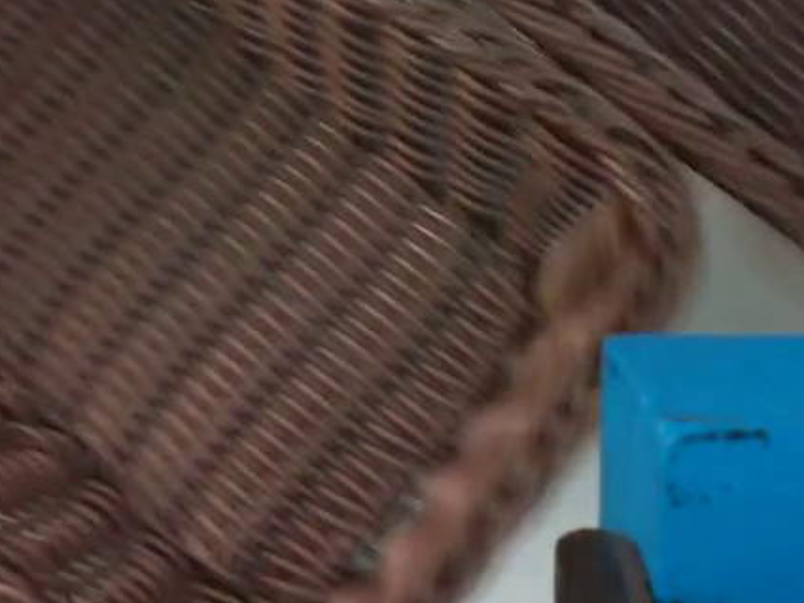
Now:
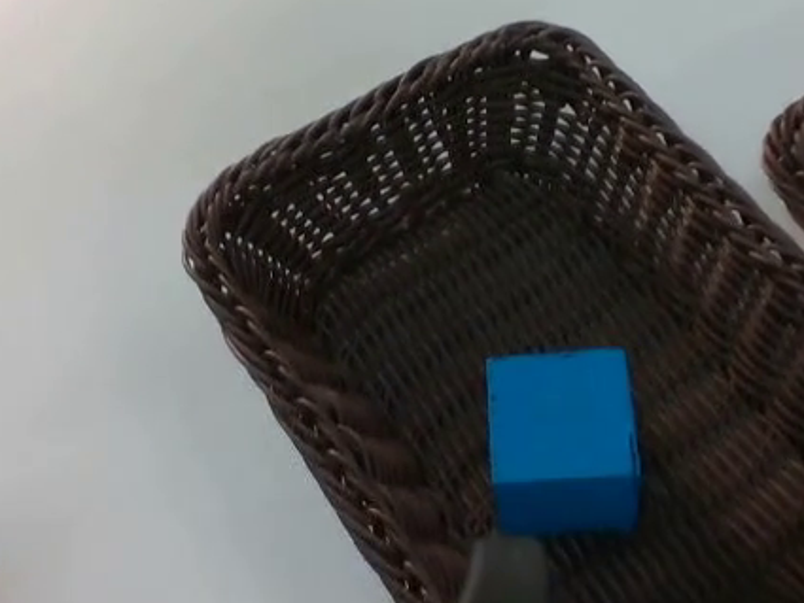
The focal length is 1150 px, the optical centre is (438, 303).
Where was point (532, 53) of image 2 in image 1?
out of view
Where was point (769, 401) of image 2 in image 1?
[382, 140]
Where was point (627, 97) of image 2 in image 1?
out of view
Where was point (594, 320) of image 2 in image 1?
[156, 92]
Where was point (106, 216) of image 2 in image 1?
out of view
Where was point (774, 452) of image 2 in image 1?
[405, 203]
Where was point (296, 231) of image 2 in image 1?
out of view
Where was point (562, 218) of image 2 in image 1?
out of view
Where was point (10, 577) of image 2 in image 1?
out of view
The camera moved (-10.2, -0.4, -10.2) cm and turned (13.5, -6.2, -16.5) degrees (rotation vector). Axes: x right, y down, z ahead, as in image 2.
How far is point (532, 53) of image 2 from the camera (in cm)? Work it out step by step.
Match in image 1: out of view, so can't triangulate
Depth: about 49.6 cm
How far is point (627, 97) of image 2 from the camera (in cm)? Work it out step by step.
Match in image 1: out of view, so can't triangulate
Depth: about 47.2 cm
